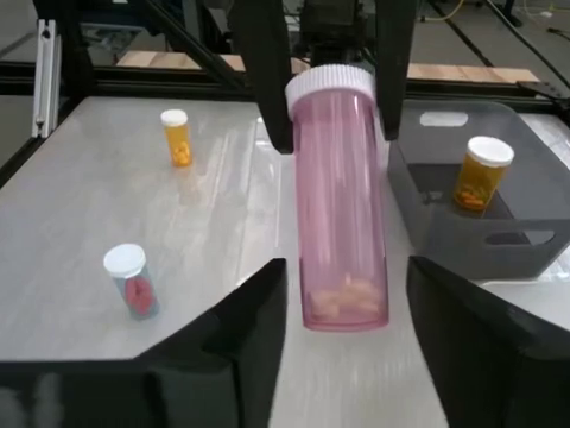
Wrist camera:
To close the gap between the pink medicine bottle at pixel x=329, y=93 and the round white cap at pixel x=124, y=257 by moving only the round white cap at pixel x=124, y=257, which way should the arm slide it in the image, left or right? right
If I drag the round white cap at pixel x=124, y=257 straight away from the pink medicine bottle at pixel x=329, y=93, which way does it move in the image, left or right? left
If a gradient fades the image to black at its bottom edge, which of the round white cap at pixel x=124, y=257 or the pink medicine bottle at pixel x=329, y=93 would be dimmed more? the round white cap
Starting a slow downward pan at the top of the picture, which would a viewer see before the other: the pink medicine bottle at pixel x=329, y=93 or the round white cap at pixel x=124, y=257? the pink medicine bottle
